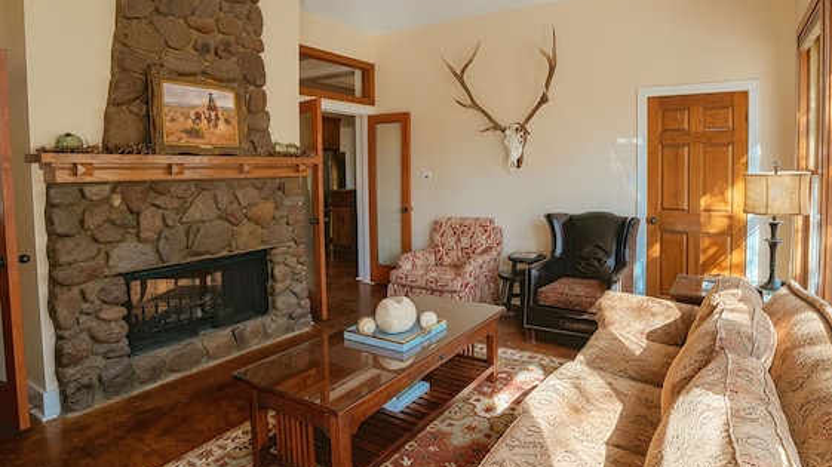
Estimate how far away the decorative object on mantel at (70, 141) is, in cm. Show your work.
Edges: (55, 142), (85, 143)
Actual size: about 16.8 cm
Size in the image = sqrt((85 - 55)^2 + (143 - 142)^2) = 30 px
Focal length: about 500 px
Distance from the camera = focal length * actual size / size in the image = 500 * 16.8 / 30 = 280.0 cm
